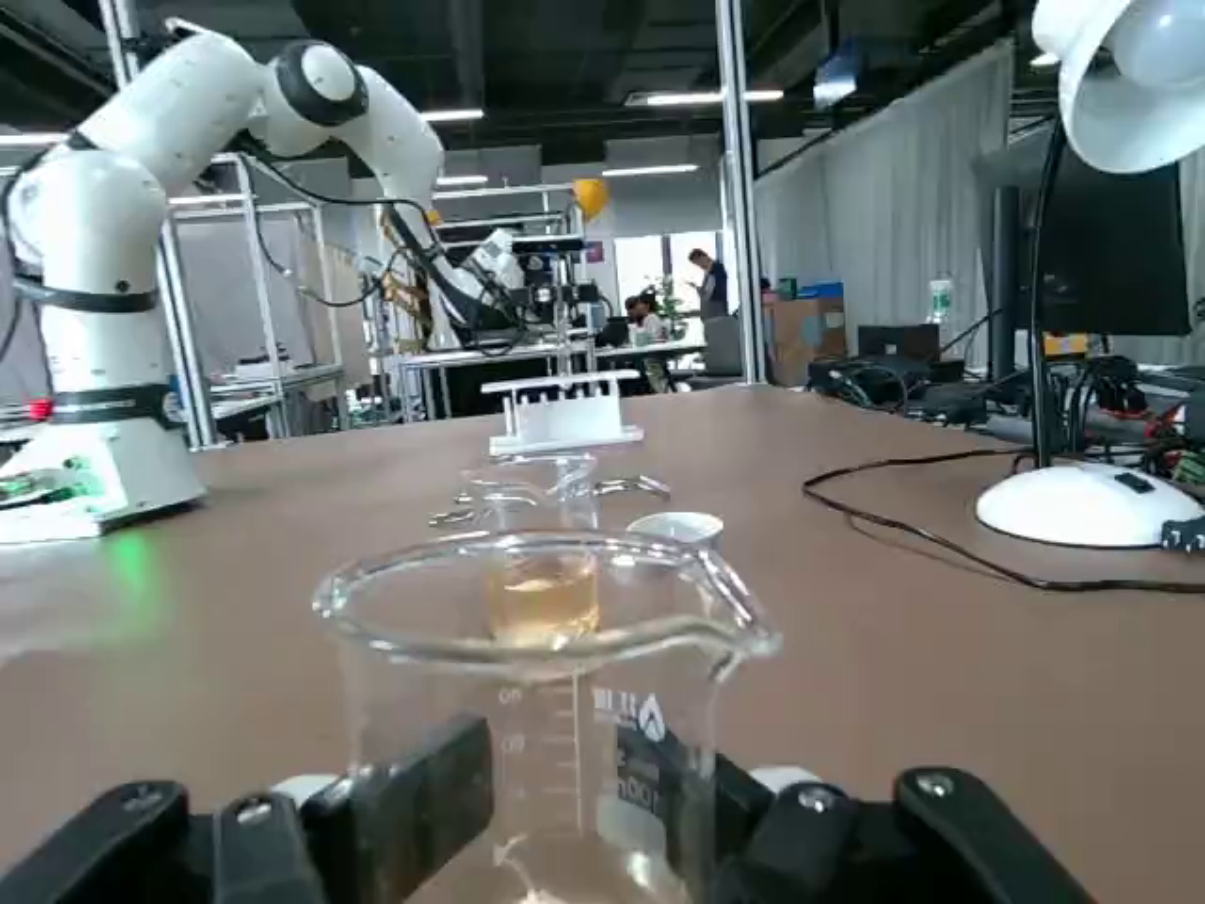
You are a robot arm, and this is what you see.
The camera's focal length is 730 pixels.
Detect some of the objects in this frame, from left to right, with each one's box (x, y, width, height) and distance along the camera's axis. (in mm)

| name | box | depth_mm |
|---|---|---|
| metal tongs | [427, 475, 243, 52] | 723 |
| small white cup | [627, 512, 96, 36] | 518 |
| black computer monitor | [975, 128, 217, 251] | 1003 |
| white desk lamp | [977, 0, 228, 548] | 414 |

